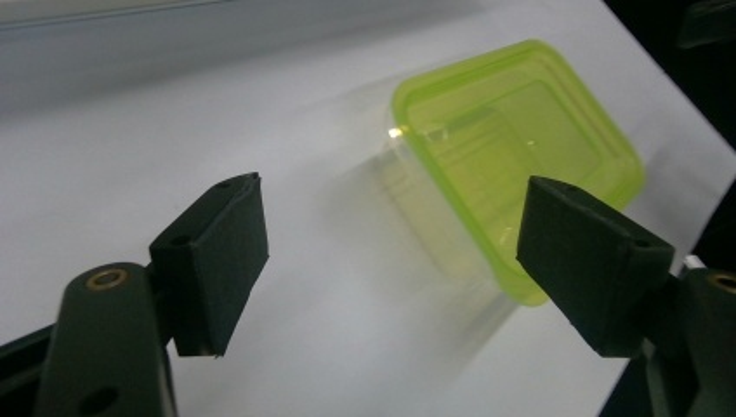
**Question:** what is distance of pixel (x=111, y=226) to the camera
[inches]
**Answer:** Close to 5.8 inches.

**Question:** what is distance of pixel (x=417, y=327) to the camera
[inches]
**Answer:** Close to 7.2 inches.

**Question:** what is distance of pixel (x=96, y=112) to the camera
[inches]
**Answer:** Close to 6.3 inches.

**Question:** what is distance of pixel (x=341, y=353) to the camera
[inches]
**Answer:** Close to 6.4 inches.

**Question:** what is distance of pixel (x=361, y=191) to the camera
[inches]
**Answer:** Close to 7.9 inches.

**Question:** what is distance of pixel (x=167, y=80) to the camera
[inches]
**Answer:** Close to 7.1 inches.

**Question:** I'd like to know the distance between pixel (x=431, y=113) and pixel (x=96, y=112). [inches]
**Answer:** About 5.9 inches.

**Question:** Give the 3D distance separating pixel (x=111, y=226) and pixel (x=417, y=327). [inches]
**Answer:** About 5.5 inches.

